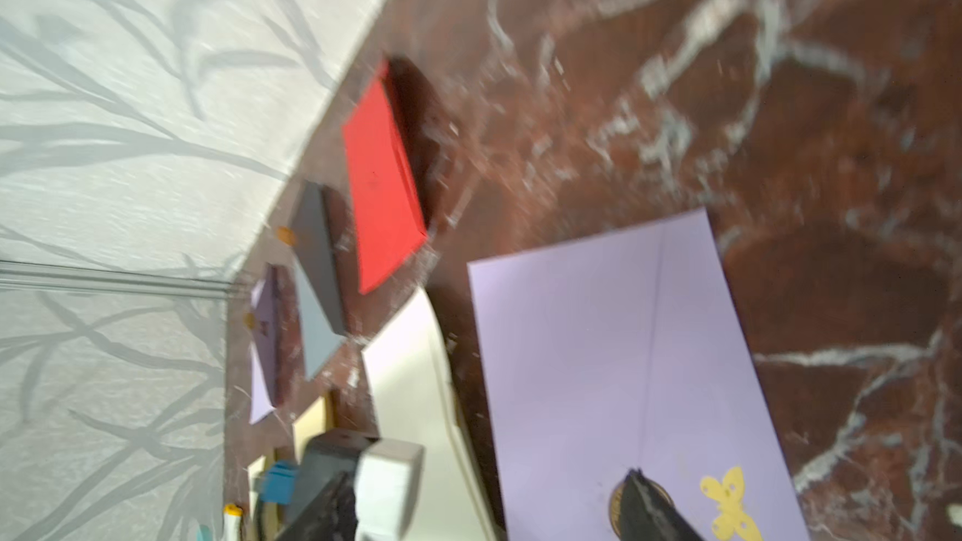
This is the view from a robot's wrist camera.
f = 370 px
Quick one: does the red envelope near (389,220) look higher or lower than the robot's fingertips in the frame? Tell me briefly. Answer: The red envelope near (389,220) is higher in the frame.
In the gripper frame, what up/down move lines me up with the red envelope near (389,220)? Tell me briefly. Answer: Go 1 inch down.
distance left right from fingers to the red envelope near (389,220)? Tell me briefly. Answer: 4 inches to the left, roughly.
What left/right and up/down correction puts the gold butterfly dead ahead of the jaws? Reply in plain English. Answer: Needs 4 inches to the right and 2 inches down to point at the gold butterfly.
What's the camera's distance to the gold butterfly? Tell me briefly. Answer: 6 inches or so.
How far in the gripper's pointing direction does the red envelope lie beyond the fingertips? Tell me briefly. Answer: Approx. 11 inches.
